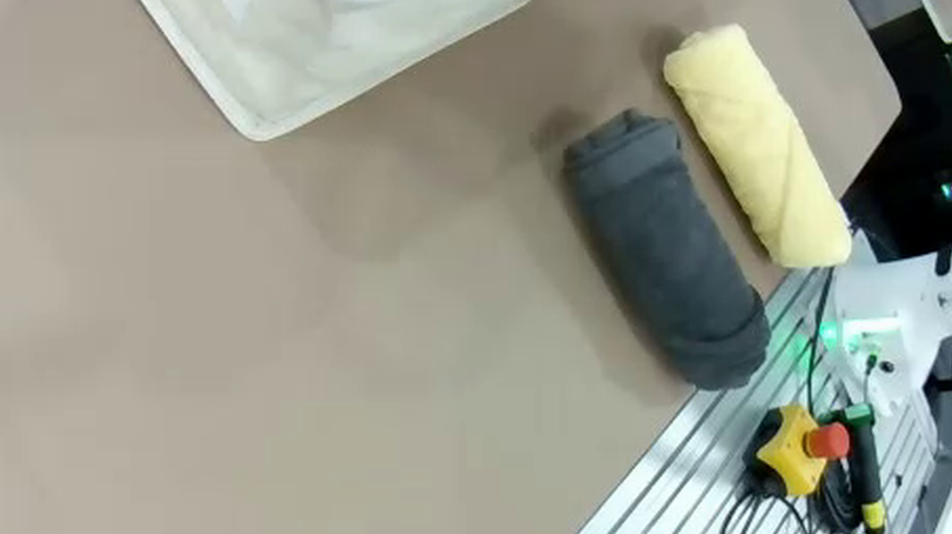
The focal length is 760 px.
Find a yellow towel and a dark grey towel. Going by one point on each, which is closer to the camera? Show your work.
Yellow towel: pixel (749, 127), depth ≈ 57.6 cm
Dark grey towel: pixel (660, 242), depth ≈ 49.0 cm
Depths: 49.0 < 57.6
Closer: dark grey towel
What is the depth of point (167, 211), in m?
0.379
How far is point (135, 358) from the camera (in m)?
0.362
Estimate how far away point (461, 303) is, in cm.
46.8
